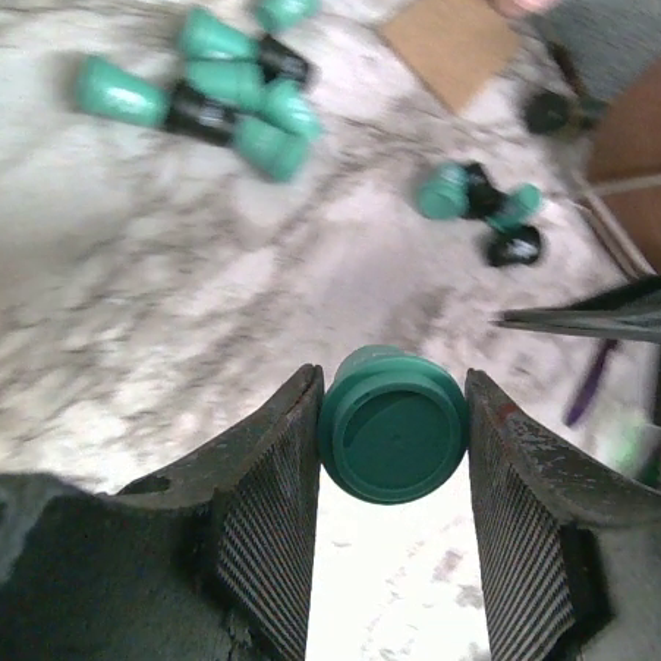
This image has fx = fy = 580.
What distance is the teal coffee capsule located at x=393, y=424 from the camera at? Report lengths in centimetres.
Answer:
12.9
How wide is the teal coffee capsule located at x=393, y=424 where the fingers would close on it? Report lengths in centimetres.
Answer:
3.4
